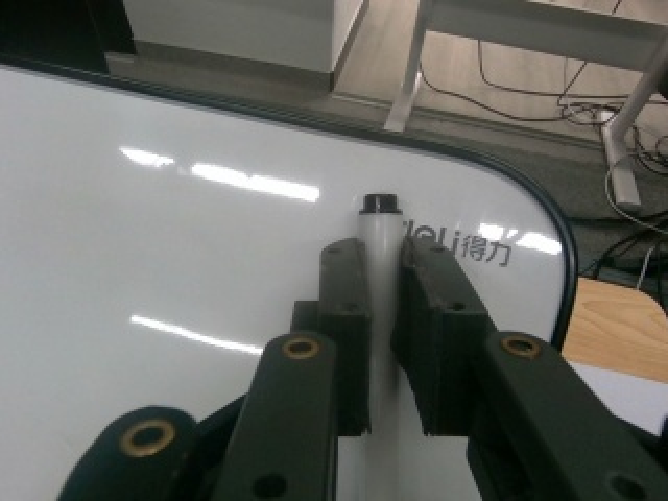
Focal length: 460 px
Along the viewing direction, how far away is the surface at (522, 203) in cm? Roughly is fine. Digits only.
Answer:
11
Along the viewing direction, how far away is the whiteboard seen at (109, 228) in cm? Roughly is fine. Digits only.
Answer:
12
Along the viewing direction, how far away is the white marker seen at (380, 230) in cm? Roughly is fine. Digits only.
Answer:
10
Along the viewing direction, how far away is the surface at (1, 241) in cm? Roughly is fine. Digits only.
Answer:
13
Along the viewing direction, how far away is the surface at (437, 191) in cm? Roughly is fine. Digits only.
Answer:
11
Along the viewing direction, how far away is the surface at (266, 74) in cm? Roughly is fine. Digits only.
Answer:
163
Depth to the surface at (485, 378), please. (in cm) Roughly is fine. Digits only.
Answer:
7
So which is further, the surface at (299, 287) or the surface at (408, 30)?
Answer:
surface at (408, 30)
